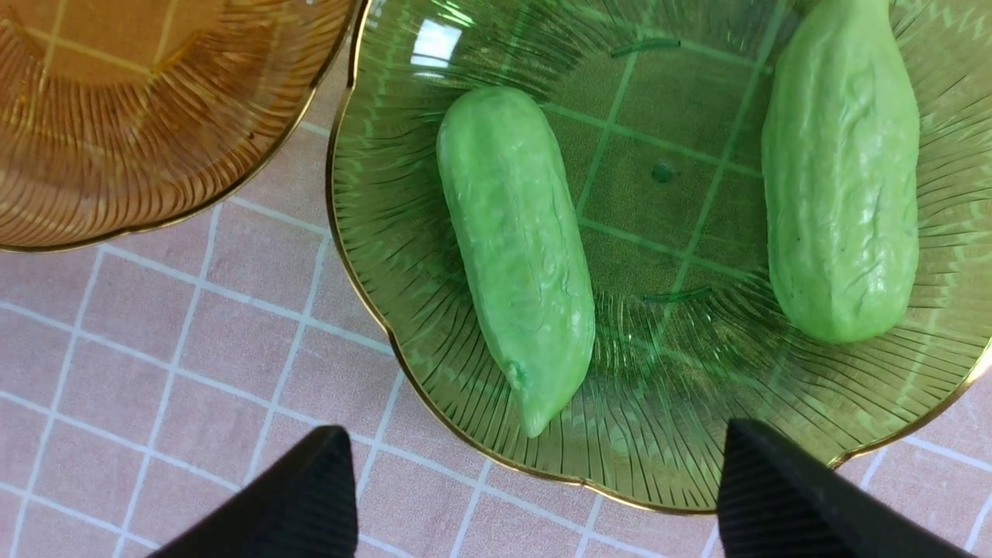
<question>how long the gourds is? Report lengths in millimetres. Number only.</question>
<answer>119</answer>
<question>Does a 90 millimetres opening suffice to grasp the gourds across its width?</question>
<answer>Yes.</answer>
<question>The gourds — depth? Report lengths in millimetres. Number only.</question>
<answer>248</answer>
